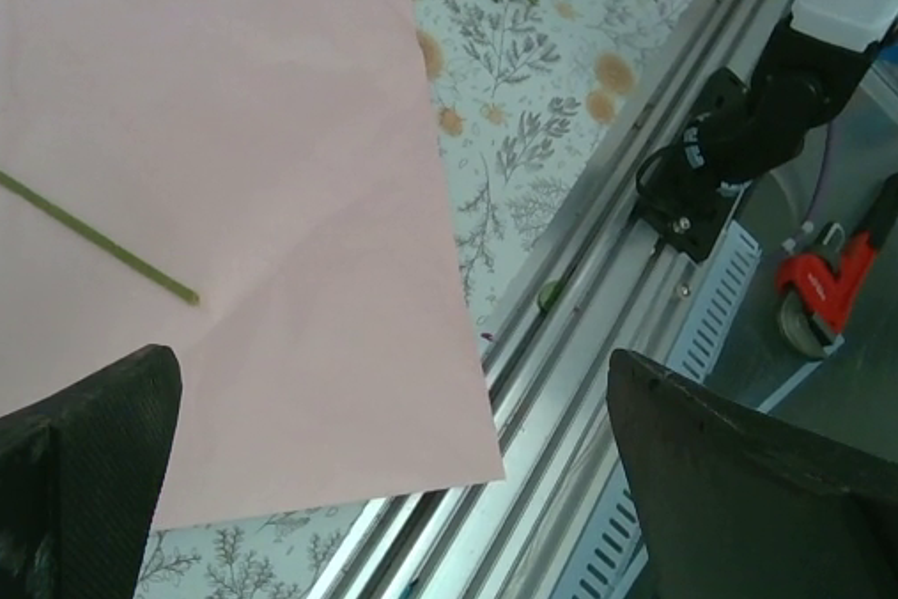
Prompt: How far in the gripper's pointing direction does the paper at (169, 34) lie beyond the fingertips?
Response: 29.7 cm

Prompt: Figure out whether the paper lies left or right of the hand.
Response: left

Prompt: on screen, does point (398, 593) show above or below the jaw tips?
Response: below

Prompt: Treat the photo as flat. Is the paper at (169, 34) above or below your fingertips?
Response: above

